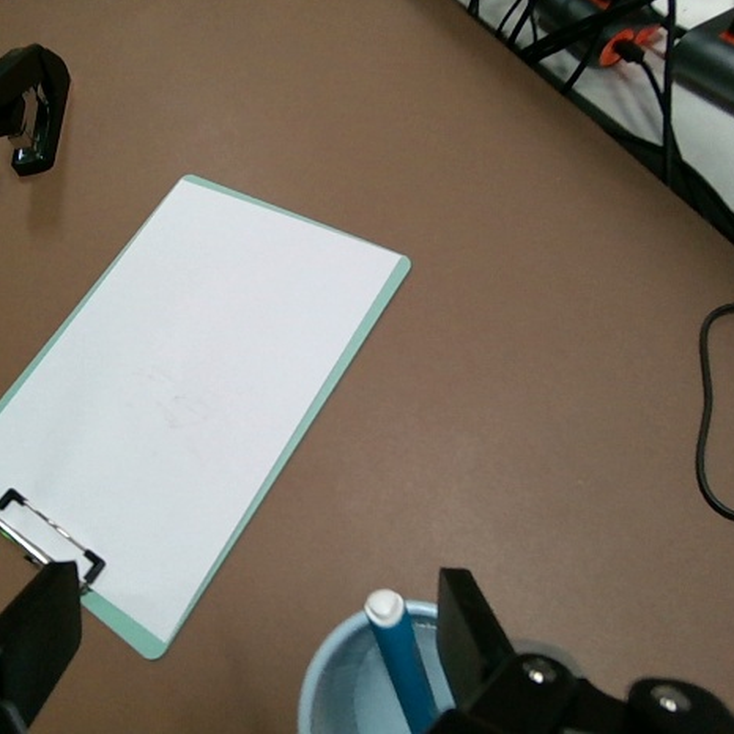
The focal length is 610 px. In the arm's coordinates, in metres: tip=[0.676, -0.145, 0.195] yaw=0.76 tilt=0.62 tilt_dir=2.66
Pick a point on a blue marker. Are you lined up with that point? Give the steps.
Blue marker: at (404, 657)
Spot straight below the gripper: (365, 623)
Offset right in the picture: about 0.028 m
Offset up in the picture: about -0.018 m
Picture right, in the arm's axes = (cos(yaw), sin(yaw)) = (cos(0.76), sin(0.76)) = (0.725, 0.689)
Picture up, in the arm's axes = (-sin(yaw), cos(yaw)) = (-0.689, 0.725)
Move = offset right * picture right + offset up * picture up = 0.028 * (0.725, 0.689) + (-0.018) * (-0.689, 0.725) = (0.033, 0.006) m
Target = tip + move = (0.676, -0.145) + (0.033, 0.006) = (0.709, -0.139) m
Length of the move = sqrt(0.033^2 + 0.006^2) = 0.034 m
Lined up (within 0.02 m)? 0.034 >= 0.02, so no
